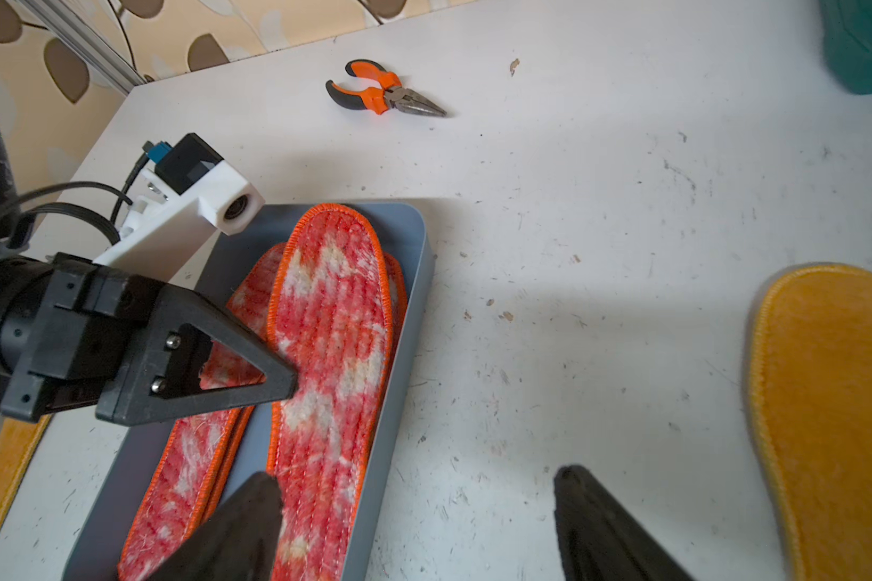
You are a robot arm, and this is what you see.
**Seen from the wrist camera, should the robot steer its gripper right or left to approach the yellow insole located at (x=834, y=326)?**
right

**If the photo is flipped horizontally, on which side of the red-speckled insole located at (x=329, y=314) would the yellow insole located at (x=834, y=326) appear: left or right?**
left

